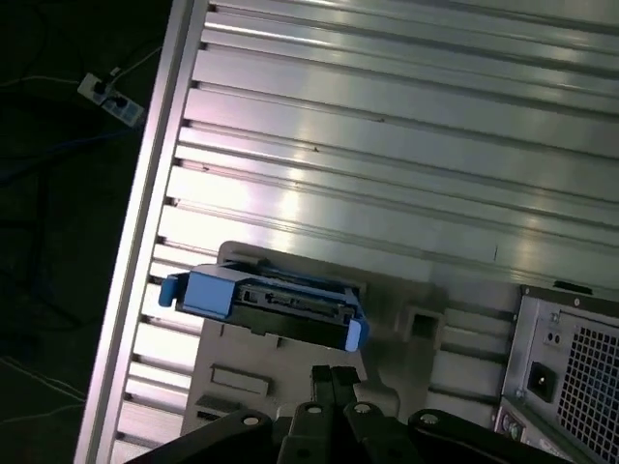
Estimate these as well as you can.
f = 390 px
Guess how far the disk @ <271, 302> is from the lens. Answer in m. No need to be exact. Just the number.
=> 0.21
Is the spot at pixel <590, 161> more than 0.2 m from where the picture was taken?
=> Yes.
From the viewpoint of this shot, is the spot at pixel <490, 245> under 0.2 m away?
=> No.
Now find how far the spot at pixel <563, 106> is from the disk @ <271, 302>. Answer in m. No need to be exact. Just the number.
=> 0.33
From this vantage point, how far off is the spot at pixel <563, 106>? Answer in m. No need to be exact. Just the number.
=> 0.35
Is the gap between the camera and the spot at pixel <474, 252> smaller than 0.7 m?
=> Yes.
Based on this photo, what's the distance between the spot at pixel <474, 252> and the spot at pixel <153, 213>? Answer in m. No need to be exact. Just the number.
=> 0.31
